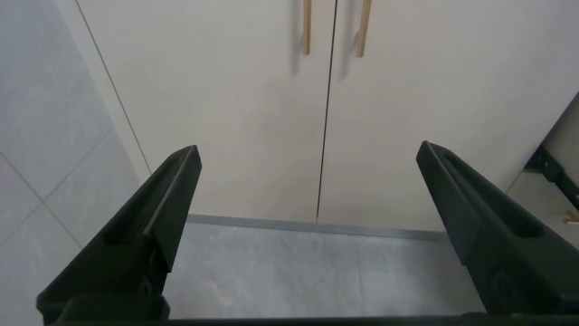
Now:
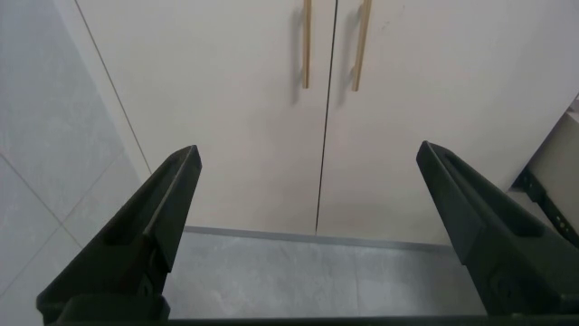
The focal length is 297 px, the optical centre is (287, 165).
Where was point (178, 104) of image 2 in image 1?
[171, 77]
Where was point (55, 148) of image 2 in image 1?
[37, 119]
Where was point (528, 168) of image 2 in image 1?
[543, 147]
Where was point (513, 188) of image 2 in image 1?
[527, 170]
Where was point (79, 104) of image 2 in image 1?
[64, 75]
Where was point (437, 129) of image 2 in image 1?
[447, 103]
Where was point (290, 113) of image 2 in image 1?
[290, 86]
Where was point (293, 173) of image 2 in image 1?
[293, 154]
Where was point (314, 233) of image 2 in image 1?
[315, 220]
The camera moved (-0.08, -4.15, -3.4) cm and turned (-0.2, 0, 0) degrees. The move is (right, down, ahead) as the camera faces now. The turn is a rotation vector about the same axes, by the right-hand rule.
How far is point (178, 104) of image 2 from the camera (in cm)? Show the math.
Match in image 1: (171, 77)
Lens distortion: small
Corrected for the turn = (171, 77) rotated by (0.2, 0, 0) degrees = (171, 76)
Parallax in y = 76 - 104 = -28 px
Pixels from centre = 76 - 165 = -89 px
Depth = (focal length · move down - pixels from centre · move ahead) / parallax = (297 · (-4.15) - (-89) · (-3.4)) / (-28) = (-1232.55 - 302.6) / (-28) = -1535.15 / (-28) = 54.8 cm
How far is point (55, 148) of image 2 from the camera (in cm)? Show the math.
Match in image 1: (37, 119)
Lens distortion: small
Corrected for the turn = (37, 119) rotated by (0.2, 0, 0) degrees = (37, 118)
Parallax in y = 118 - 148 = -30 px
Pixels from centre = 118 - 165 = -47 px
Depth = (focal length · move down - pixels from centre · move ahead) / parallax = (297 · (-4.15) - (-47) · (-3.4)) / (-30) = (-1232.55 - 159.8) / (-30) = -1392.35 / (-30) = 46.4 cm
